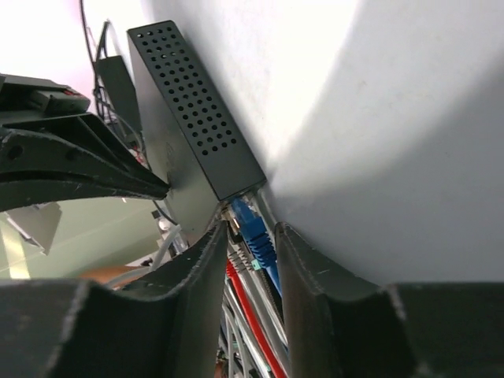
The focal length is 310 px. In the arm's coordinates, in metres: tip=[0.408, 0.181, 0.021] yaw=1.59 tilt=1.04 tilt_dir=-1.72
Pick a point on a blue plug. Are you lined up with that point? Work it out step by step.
Blue plug: pixel (256, 240)
Spot straight below the gripper: (253, 226)
Gap right in the picture ≈ 0.010 m
Gap up in the picture ≈ 0.002 m
Picture right, in the arm's axes = (cos(yaw), sin(yaw)) = (cos(1.59), sin(1.59)) = (-0.019, 1.000)
Picture up, in the arm's axes = (-sin(yaw), cos(yaw)) = (-1.000, -0.019)
Move = gap right · picture right + gap up · picture up = 0.010 · (-0.019, 1.000) + 0.002 · (-1.000, -0.019) = (-0.002, 0.010) m
Goal = tip + move = (0.408, 0.181) + (-0.002, 0.010) = (0.406, 0.191) m
Length of the move = √((-0.002)² + 0.010²) = 0.010 m
Lined up (within 0.02 m)? 0.010 < 0.02, so yes
